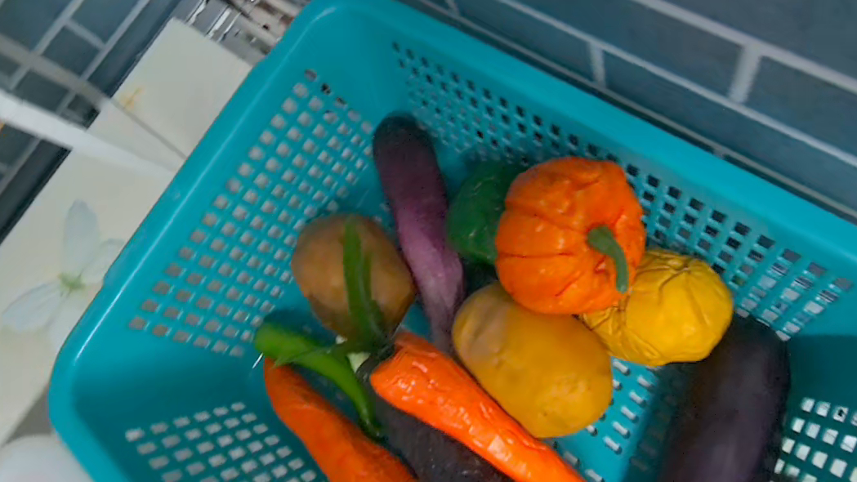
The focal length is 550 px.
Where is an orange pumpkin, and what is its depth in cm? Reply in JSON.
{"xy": [569, 235], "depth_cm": 23.8}
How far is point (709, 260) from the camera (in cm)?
27.6
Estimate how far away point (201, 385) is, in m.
0.332
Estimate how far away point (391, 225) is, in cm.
37.3
